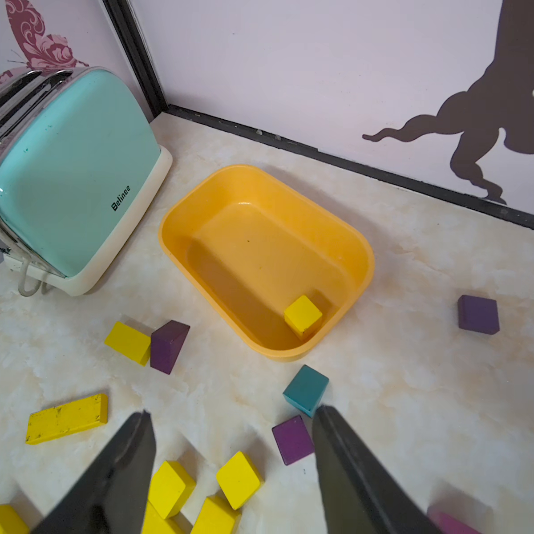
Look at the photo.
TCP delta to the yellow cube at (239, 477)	right: 0.5 centimeters, down: 19.1 centimeters and forward: 9.2 centimeters
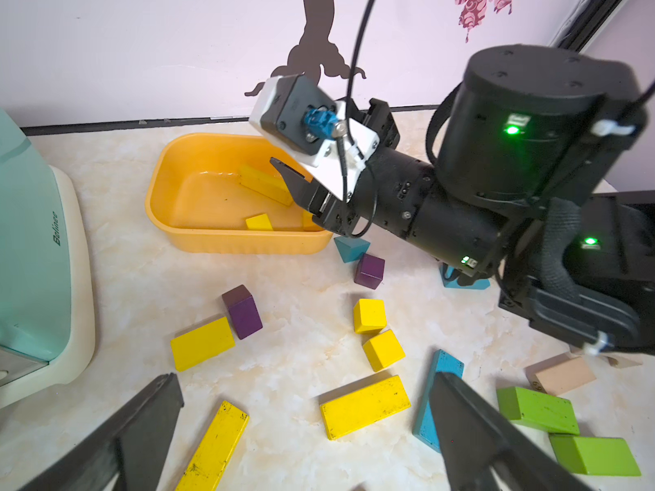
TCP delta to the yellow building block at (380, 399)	right: 8.0 centimeters, down: 18.3 centimeters and forward: 11.9 centimeters
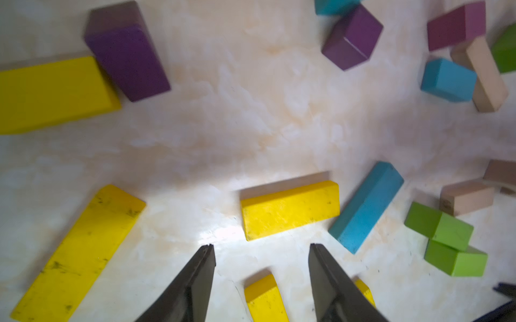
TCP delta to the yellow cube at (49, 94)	left: 12.2 centimeters, up: 7.0 centimeters and forward: 4.5 centimeters
